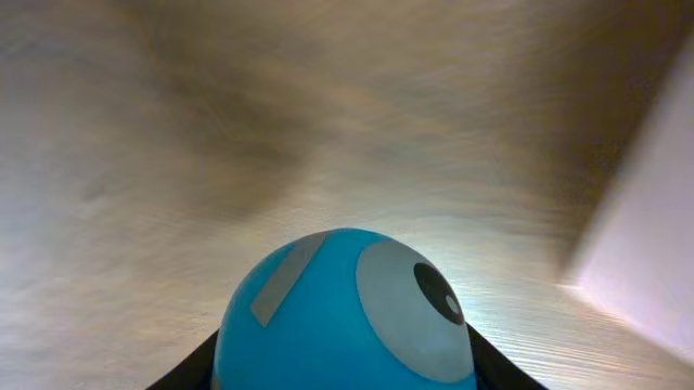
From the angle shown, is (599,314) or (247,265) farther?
(599,314)

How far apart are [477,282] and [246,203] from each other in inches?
4.33

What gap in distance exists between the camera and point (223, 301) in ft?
0.42

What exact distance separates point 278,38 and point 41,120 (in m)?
0.07

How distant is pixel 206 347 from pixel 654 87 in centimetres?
21.3

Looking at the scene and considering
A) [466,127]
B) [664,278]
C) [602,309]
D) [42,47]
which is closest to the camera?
[42,47]

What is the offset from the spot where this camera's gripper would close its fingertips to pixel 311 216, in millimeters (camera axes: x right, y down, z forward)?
(-13, -26, 34)

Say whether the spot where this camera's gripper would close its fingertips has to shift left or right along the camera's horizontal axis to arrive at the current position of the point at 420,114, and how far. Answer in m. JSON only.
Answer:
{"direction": "right", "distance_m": 0.028}

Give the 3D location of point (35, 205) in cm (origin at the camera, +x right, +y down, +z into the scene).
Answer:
(-9.3, 0.3, 10.3)

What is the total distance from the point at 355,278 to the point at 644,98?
0.18 meters

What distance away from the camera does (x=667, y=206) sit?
162 mm

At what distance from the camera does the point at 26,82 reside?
0.10m

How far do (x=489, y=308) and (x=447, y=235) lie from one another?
4.9cm

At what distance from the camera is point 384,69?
0.12 meters

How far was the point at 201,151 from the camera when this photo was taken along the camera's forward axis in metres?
0.11

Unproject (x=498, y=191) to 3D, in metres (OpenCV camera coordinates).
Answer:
(0.065, -0.002, 0.153)

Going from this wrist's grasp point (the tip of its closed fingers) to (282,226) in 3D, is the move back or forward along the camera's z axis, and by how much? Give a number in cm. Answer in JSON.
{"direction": "forward", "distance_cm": 3.2}

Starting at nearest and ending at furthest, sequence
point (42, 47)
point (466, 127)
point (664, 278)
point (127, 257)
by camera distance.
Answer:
point (42, 47), point (127, 257), point (466, 127), point (664, 278)

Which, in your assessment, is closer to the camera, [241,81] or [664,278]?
[241,81]

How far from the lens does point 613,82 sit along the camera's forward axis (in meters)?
0.16

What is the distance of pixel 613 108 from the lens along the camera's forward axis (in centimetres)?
16.0

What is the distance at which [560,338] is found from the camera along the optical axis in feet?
0.63

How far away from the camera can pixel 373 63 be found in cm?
12.2

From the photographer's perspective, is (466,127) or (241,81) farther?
(466,127)

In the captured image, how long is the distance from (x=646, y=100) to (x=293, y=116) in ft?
0.55

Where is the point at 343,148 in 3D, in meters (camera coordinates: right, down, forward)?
(-0.002, -0.017, 0.127)

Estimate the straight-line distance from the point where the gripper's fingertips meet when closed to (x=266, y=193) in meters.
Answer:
0.05
